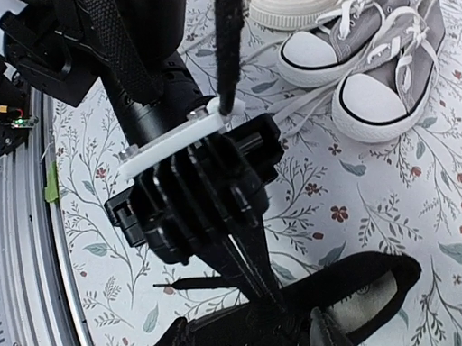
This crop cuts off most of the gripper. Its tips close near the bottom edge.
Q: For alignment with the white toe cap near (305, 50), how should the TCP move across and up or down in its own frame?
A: Move 6.3 centimeters right and 7.4 centimeters up.
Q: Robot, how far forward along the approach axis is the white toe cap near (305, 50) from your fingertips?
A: Looks like 28.1 centimeters.
